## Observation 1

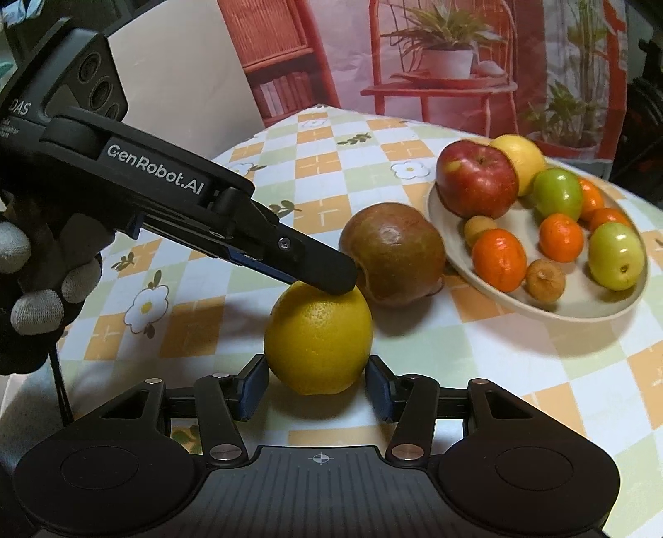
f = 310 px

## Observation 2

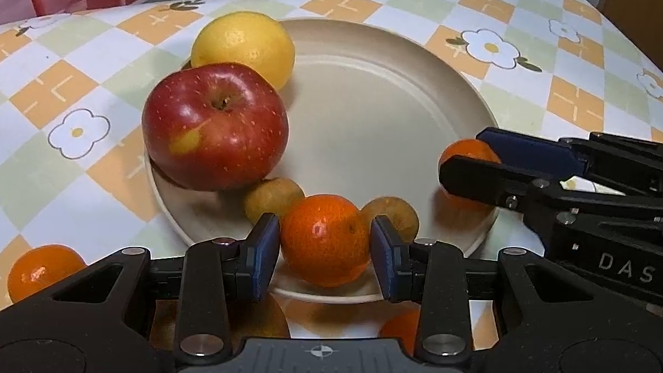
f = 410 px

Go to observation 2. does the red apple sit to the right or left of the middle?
left
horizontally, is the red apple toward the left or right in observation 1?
right
